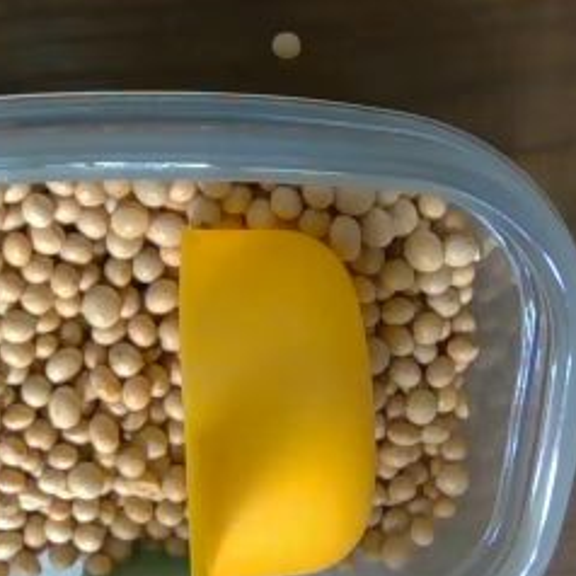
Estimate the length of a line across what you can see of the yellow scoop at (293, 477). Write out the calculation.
True span ≈ 3.4 cm
Endpoints: (186, 481), (377, 474)
Apparent span = √((377 − 186)² + (481 − 474)²) = 191 px
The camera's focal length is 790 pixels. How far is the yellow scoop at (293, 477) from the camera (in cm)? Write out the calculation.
Distance from the camera = focal length × true span ÷ apparent span = 790 × 3.4 ÷ 191 = 14.1 cm
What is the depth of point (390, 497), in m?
0.168
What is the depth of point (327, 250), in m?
0.141
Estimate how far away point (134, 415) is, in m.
0.160
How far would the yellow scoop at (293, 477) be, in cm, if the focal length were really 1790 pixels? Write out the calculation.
Distance from the camera = focal length × true span ÷ apparent span = 1790 × 3.4 ÷ 191 = 31.9 cm
